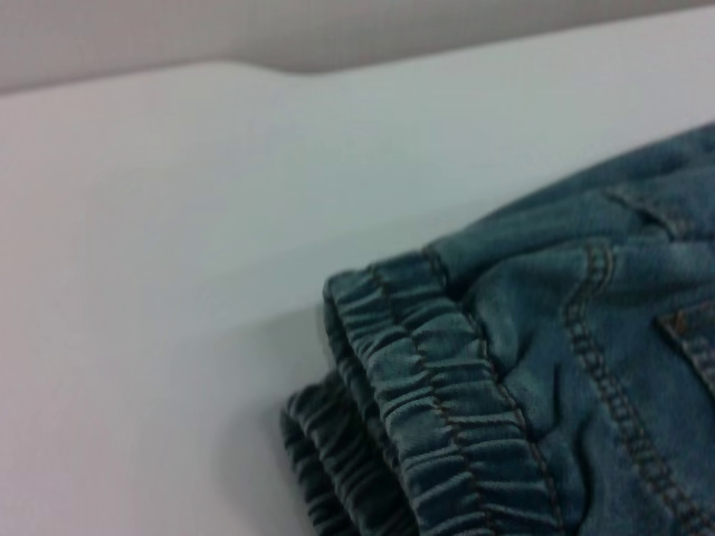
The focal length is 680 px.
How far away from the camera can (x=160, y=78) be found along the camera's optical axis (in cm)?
34.2

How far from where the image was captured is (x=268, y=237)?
0.959 feet

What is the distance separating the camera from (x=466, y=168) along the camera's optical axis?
1.047ft

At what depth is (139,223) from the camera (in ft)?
0.963

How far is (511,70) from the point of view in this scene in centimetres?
35.8

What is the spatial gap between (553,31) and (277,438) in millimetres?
284

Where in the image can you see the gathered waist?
(436,403)

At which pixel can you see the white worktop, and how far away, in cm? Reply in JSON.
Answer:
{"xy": [146, 280], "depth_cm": 27.8}

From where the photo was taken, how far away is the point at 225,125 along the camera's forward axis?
328mm

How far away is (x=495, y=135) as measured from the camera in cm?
33.2

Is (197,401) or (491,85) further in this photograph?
(491,85)

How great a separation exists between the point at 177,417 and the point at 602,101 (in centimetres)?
25.8

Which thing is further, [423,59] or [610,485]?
[423,59]

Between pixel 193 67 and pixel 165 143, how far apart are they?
0.050m

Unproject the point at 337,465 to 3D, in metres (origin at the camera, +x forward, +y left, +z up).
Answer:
(0.224, 0.004, -0.064)

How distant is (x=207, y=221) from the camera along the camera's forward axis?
0.296 metres

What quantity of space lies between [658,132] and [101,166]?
266mm

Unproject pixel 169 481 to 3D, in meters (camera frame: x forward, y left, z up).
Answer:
(0.234, 0.061, -0.072)
